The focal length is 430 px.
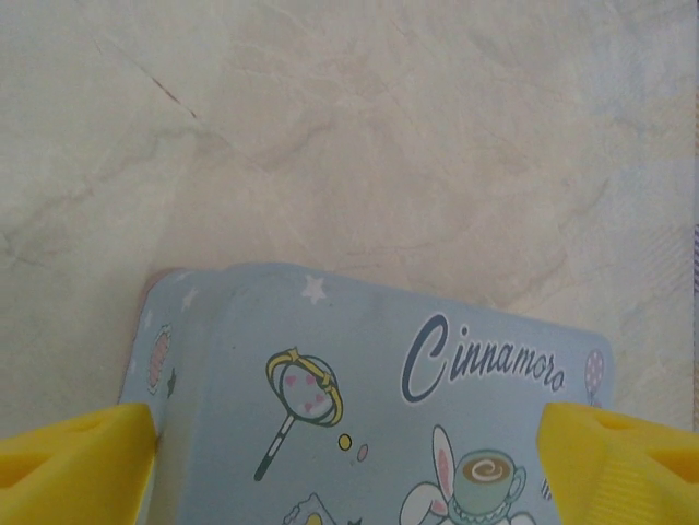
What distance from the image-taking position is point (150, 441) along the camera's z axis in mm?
92

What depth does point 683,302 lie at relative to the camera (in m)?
0.473

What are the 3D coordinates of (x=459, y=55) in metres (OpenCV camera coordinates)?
(0.065, -0.116, 0.237)

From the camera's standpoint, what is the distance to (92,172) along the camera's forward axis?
130 mm

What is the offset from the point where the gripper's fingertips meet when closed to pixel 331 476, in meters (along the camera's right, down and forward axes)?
(-0.003, 0.011, 0.000)

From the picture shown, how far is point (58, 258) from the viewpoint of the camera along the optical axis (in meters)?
0.125

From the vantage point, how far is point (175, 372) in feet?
0.305

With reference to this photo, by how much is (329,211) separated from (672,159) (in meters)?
0.455

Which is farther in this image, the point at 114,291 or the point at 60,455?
the point at 114,291

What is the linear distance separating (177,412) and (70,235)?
7.4cm

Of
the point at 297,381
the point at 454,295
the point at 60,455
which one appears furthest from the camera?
the point at 454,295

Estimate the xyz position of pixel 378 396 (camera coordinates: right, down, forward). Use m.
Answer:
(0.008, 0.031, 0.100)

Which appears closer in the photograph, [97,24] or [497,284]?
[97,24]

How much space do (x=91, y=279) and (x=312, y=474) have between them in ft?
0.297

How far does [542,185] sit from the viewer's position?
0.949ft

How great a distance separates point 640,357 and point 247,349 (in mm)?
440

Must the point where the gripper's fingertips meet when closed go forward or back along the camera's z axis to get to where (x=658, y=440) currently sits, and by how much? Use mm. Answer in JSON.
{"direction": "back", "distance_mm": 21}

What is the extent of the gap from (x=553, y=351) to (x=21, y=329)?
166 mm

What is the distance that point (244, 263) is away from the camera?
16.0 cm

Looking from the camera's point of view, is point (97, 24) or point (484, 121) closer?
point (97, 24)

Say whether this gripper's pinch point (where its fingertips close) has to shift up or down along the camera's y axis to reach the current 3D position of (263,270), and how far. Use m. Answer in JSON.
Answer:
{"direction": "up", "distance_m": 0.034}

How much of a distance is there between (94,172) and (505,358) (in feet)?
0.452

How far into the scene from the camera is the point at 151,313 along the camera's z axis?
13.3cm

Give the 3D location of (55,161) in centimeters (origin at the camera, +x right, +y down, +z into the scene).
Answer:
(-8.5, -3.0, 12.5)

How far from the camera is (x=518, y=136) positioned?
0.894 feet

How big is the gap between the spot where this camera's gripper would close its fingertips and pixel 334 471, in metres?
0.011

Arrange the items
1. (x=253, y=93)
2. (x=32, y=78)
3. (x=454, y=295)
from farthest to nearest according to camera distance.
(x=454, y=295), (x=253, y=93), (x=32, y=78)
